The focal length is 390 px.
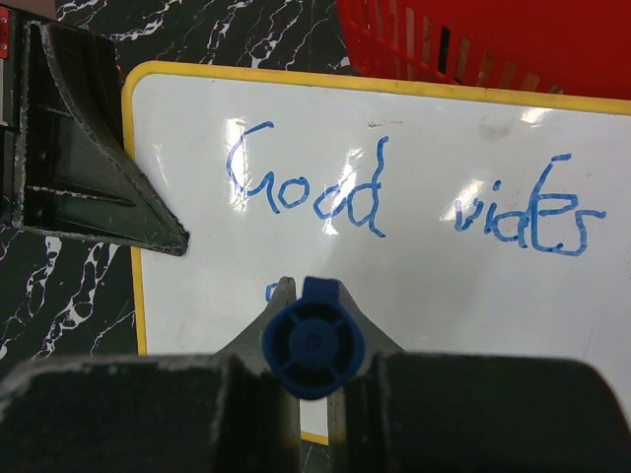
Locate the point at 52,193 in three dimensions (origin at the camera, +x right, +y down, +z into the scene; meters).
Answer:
(-0.138, -0.024, 0.197)

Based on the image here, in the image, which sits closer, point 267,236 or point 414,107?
point 414,107

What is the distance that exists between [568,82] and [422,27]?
0.101 meters

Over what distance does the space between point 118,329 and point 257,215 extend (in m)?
0.187

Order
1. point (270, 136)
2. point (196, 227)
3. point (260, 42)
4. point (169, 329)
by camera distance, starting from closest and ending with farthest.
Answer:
point (270, 136) < point (196, 227) < point (169, 329) < point (260, 42)

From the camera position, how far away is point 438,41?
258 mm

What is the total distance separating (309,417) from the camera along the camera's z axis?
235mm

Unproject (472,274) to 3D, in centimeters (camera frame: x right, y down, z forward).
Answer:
(7.5, 1.6, 18.7)

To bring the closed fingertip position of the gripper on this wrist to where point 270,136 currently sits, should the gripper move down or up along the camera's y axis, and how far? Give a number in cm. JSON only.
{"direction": "up", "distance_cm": 7.0}

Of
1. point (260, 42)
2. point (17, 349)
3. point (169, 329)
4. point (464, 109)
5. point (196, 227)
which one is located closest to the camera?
point (464, 109)

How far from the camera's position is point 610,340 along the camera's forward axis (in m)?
0.183

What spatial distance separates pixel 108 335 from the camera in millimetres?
307

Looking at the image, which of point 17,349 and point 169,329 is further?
point 17,349

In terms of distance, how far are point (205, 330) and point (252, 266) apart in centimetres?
5.4

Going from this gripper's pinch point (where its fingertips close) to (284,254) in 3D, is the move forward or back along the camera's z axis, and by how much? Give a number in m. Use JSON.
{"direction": "forward", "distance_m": 0.056}

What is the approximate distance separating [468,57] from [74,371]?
0.908 ft

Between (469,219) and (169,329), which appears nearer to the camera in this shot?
(469,219)

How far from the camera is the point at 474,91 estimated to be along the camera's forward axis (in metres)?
0.164

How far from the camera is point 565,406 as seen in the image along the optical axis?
32 millimetres

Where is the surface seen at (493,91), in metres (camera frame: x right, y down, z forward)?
(0.074, -0.064, 0.163)

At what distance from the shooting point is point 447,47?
10.08 inches

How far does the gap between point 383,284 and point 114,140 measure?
15.7cm

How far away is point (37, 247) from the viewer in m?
0.346

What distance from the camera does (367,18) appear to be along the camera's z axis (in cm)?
29.3

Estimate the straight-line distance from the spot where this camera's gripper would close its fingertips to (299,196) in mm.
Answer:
62

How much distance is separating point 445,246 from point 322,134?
8.0 centimetres

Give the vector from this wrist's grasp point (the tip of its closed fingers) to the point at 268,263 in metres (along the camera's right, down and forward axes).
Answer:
(-0.026, -0.007, 0.059)
